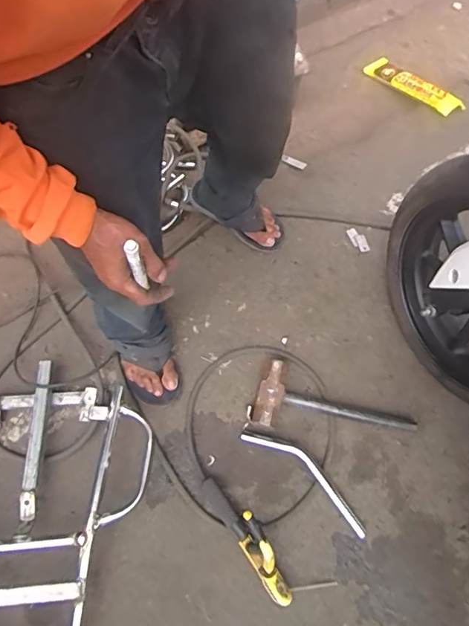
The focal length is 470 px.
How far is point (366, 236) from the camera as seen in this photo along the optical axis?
1163 millimetres

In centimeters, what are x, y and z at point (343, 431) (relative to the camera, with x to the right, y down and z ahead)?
(22.5, 24.6, 97.2)

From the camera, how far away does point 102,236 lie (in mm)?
525

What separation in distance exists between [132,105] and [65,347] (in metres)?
0.628

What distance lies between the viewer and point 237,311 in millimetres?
1074

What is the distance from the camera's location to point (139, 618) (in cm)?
82.6

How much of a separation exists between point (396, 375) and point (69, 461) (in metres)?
0.714

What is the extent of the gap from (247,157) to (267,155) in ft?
0.123

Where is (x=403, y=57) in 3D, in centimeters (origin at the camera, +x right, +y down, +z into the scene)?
(55.3, -83.3, 154.9)

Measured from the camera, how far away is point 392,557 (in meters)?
0.879

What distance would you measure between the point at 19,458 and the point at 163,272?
0.565 m

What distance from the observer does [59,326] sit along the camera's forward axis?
1045mm

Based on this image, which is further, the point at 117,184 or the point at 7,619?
the point at 7,619

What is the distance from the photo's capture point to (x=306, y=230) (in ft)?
3.828

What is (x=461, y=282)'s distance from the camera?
720 mm

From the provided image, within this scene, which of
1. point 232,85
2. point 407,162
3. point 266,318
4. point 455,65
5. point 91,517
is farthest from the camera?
point 455,65

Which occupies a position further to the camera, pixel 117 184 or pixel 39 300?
pixel 39 300

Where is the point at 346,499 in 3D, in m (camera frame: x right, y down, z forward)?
(0.220, 0.366, 0.916)

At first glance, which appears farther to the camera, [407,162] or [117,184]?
[407,162]

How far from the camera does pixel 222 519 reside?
0.868m

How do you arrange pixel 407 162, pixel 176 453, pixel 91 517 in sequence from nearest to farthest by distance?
pixel 91 517 < pixel 176 453 < pixel 407 162

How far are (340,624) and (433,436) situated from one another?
1.306ft

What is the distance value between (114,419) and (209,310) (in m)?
0.327
